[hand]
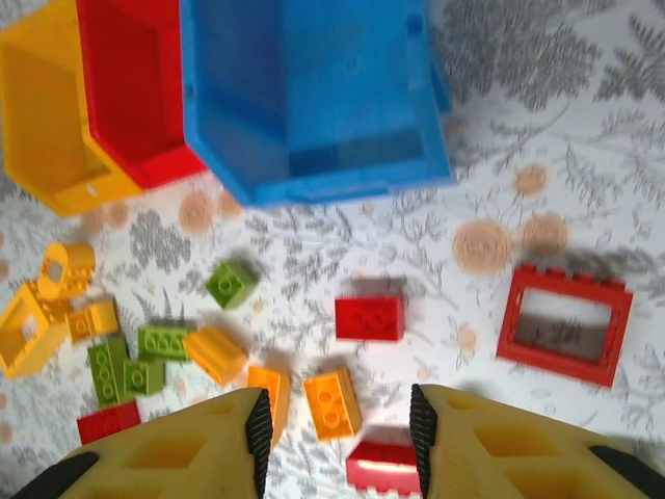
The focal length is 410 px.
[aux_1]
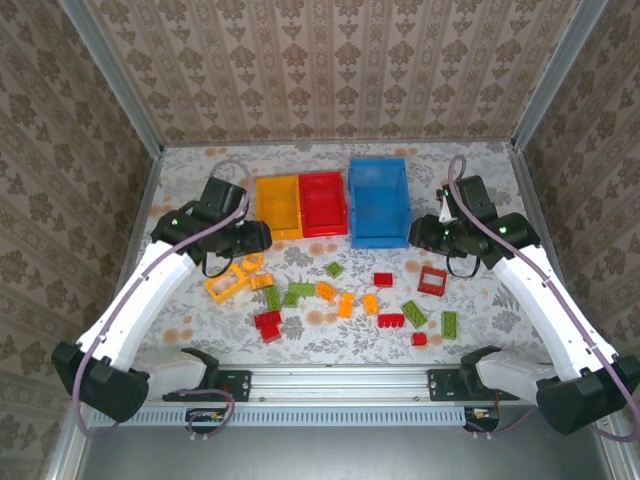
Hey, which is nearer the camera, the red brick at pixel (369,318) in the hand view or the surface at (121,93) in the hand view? The red brick at pixel (369,318) in the hand view
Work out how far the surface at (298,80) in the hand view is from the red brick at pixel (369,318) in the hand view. About 20.8cm
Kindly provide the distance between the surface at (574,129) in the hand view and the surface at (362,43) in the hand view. About 17.2cm
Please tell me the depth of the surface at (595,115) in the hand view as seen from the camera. About 26.2cm
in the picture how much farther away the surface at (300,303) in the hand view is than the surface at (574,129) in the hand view About 7.7cm
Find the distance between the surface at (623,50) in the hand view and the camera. About 25.6cm
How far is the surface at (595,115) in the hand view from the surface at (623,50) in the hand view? About 4.3cm
